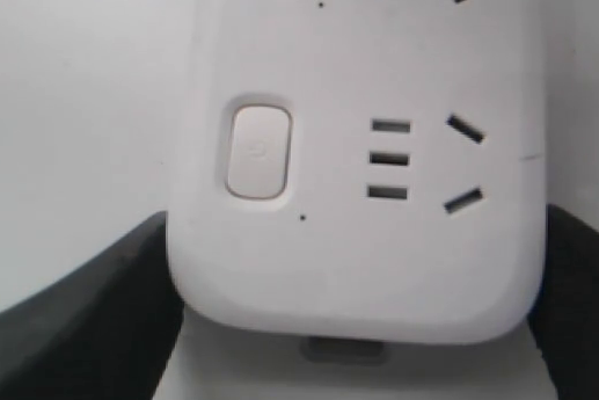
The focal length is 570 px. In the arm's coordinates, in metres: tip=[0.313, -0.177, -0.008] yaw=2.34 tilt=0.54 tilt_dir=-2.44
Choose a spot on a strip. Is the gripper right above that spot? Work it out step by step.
Strip: at (363, 263)
Going straight down, the gripper lands at: (356, 272)
Gap right in the image: about -0.001 m
Gap up in the image: about 0.004 m
Image right, in the arm's axes = (cos(yaw), sin(yaw)) = (cos(2.34), sin(2.34)) = (-0.696, 0.718)
Image up, in the arm's axes = (-sin(yaw), cos(yaw)) = (-0.718, -0.696)
Move = gap right * image right + gap up * image up = -0.001 * (-0.696, 0.718) + 0.004 * (-0.718, -0.696) = (-0.002, -0.004) m
Target = tip + move = (0.313, -0.177) + (-0.002, -0.004) = (0.311, -0.181) m
Distance to move = sqrt((-0.002)^2 + (-0.004)^2) = 0.004 m
Lined up (within 0.02 m)? 0.004 < 0.02, so yes
